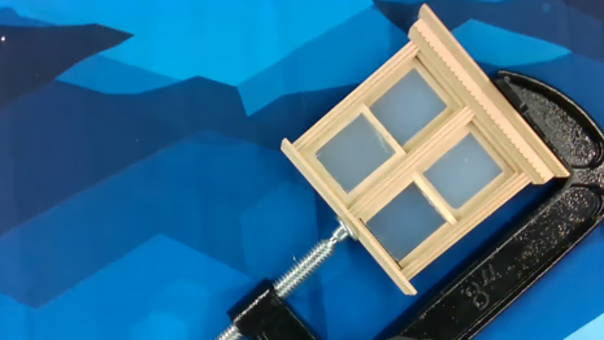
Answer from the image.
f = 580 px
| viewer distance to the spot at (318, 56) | 44.7 cm. |
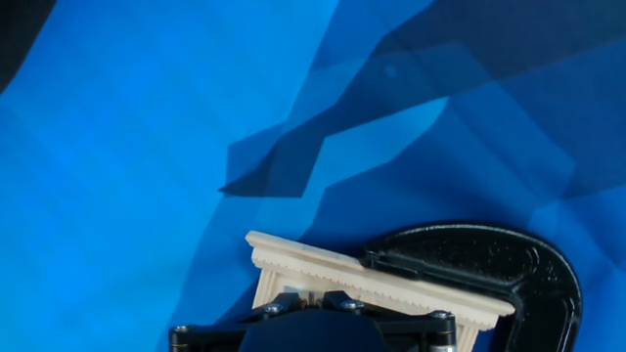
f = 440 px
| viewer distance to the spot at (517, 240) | 26.6 cm. |
